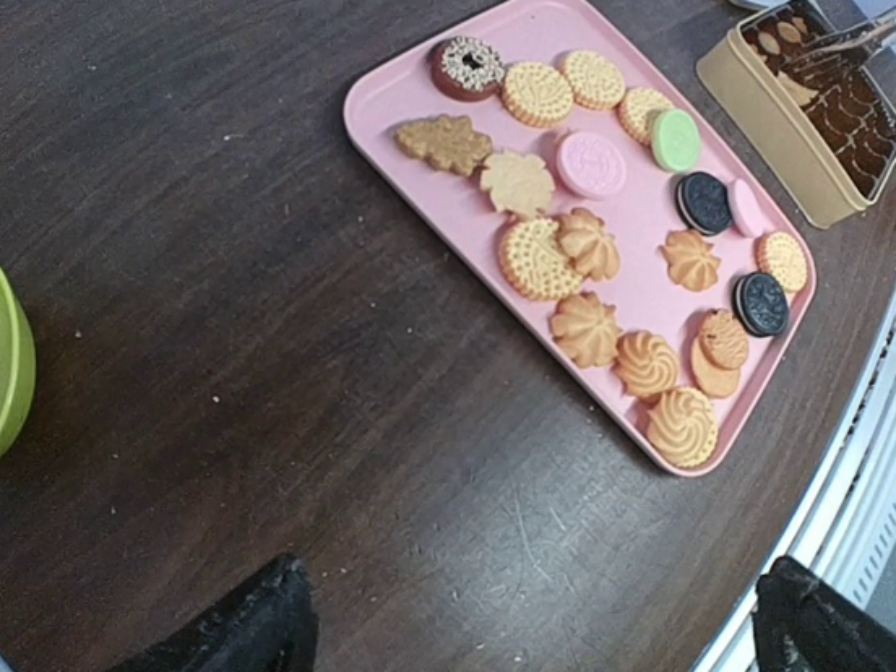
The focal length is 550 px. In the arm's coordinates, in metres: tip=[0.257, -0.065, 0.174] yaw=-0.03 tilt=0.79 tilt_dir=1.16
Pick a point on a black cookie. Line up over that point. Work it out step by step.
Black cookie: at (702, 197)
Going straight down, the gripper lands at: (411, 520)
Error right in the picture ≈ 0.179 m
Error up in the picture ≈ 0.202 m
Picture right, in the arm's axes = (cos(yaw), sin(yaw)) = (cos(-0.03), sin(-0.03)) = (1.000, -0.030)
Picture up, in the arm's axes = (-sin(yaw), cos(yaw)) = (0.030, 1.000)
Move = error right × picture right + error up × picture up = 0.179 × (1.000, -0.030) + 0.202 × (0.030, 1.000) = (0.185, 0.197) m
Target = tip + move = (0.257, -0.065) + (0.185, 0.197) = (0.442, 0.132) m
Length of the move = √(0.185² + 0.197²) = 0.270 m
Lined up already (within 0.02 m)? 0.270 ≥ 0.02, so no
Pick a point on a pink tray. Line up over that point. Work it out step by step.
Pink tray: at (546, 23)
Going straight down, the gripper lands at: (411, 520)
Error right in the picture ≈ 0.069 m
Error up in the picture ≈ 0.329 m
Picture right, in the arm's axes = (cos(yaw), sin(yaw)) = (cos(-0.03), sin(-0.03)) = (1.000, -0.030)
Picture up, in the arm's axes = (-sin(yaw), cos(yaw)) = (0.030, 1.000)
Move = error right × picture right + error up × picture up = 0.069 × (1.000, -0.030) + 0.329 × (0.030, 1.000) = (0.079, 0.327) m
Target = tip + move = (0.257, -0.065) + (0.079, 0.327) = (0.336, 0.262) m
Length of the move = √(0.079² + 0.327²) = 0.336 m
Lined up already (within 0.02 m)? 0.336 ≥ 0.02, so no
